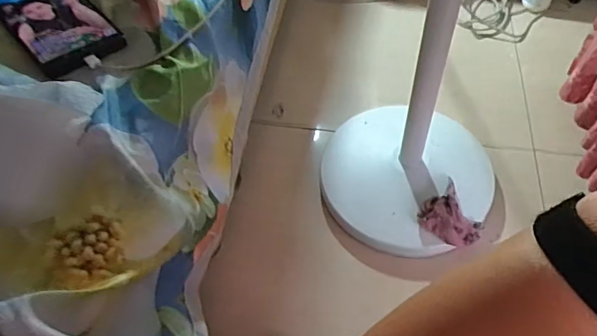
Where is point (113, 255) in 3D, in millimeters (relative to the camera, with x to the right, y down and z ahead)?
(-132, 62, 374)

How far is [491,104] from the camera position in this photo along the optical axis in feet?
3.423

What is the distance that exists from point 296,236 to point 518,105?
22.88 inches

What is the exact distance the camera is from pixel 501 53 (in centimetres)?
115.6

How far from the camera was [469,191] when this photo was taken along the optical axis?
0.863 metres

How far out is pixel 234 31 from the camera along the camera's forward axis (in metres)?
0.575

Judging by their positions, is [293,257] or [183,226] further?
[293,257]

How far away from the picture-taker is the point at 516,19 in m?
1.244

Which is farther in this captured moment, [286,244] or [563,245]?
[286,244]

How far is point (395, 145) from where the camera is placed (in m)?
0.897

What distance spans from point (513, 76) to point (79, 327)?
104.5 centimetres

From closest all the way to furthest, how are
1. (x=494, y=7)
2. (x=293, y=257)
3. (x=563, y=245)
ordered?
1. (x=563, y=245)
2. (x=293, y=257)
3. (x=494, y=7)

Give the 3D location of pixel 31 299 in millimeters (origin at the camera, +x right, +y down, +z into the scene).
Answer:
(-160, 79, 319)

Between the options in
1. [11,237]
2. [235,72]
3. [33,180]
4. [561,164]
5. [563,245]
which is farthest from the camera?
[561,164]

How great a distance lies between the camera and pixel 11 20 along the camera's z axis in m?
0.503

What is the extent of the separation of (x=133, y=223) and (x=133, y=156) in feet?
0.185

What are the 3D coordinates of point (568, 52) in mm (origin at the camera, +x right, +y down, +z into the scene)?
(671, -288, 1147)

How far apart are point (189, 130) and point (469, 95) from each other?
768 mm

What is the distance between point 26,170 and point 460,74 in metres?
0.919

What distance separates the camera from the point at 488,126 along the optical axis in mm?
1006

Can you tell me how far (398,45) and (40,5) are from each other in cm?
104.4

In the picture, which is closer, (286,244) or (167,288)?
(167,288)

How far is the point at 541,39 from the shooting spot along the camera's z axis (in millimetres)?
1187
